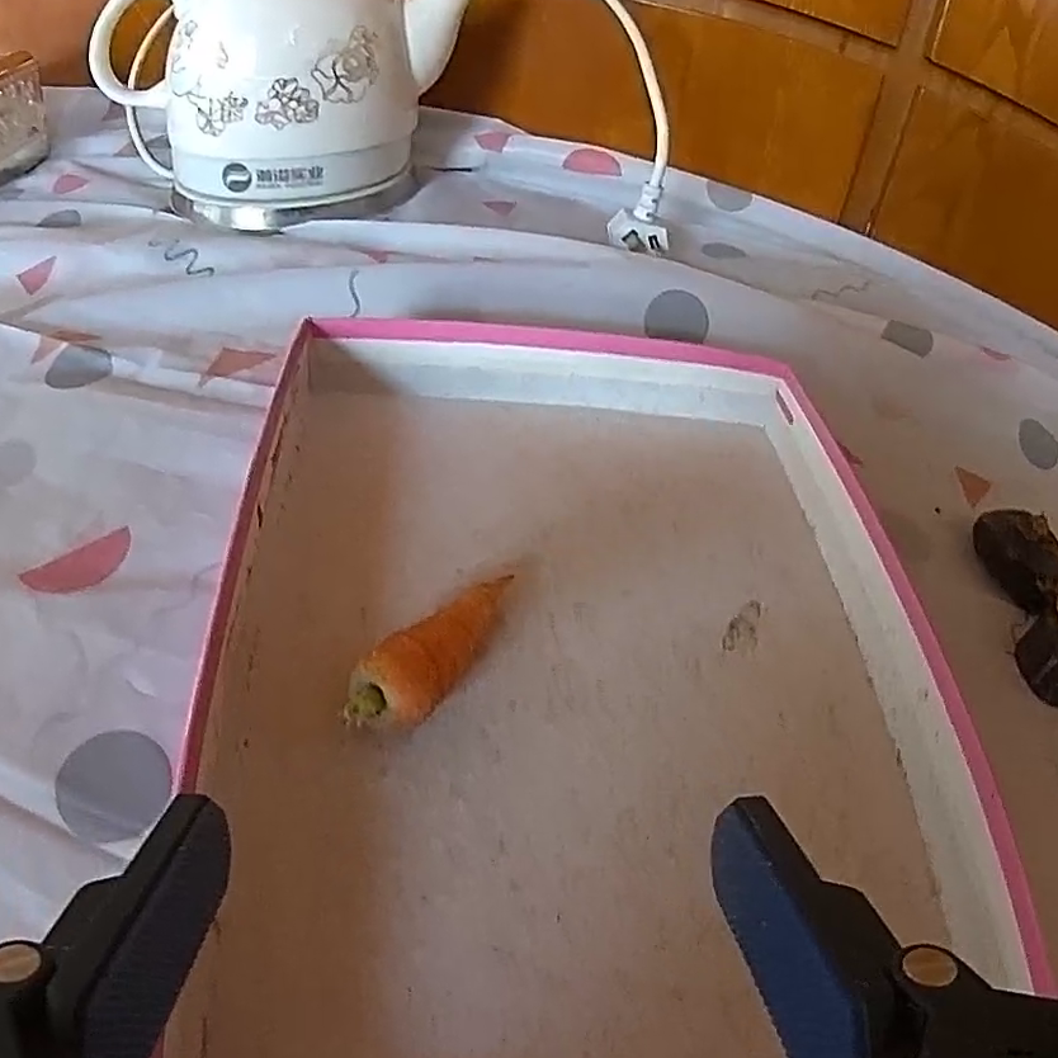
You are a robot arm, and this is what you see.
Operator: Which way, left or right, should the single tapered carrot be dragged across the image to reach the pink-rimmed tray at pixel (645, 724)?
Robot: Right.
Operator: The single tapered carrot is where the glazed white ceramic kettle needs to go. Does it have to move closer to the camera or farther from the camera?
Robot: Closer.
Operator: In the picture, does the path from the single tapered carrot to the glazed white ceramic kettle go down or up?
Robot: Up.
